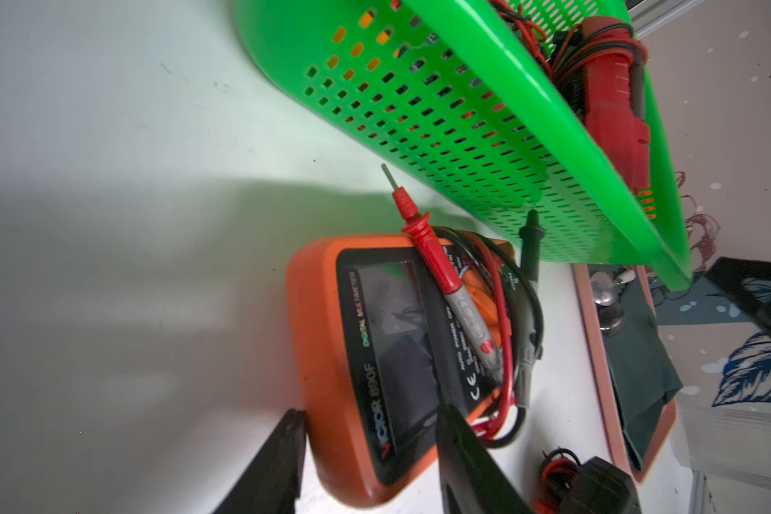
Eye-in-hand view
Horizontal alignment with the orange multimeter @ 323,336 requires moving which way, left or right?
left
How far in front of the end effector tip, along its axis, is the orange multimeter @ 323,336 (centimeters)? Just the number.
0.5
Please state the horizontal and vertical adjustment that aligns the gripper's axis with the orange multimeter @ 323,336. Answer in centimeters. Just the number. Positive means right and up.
-1.5, 2.8
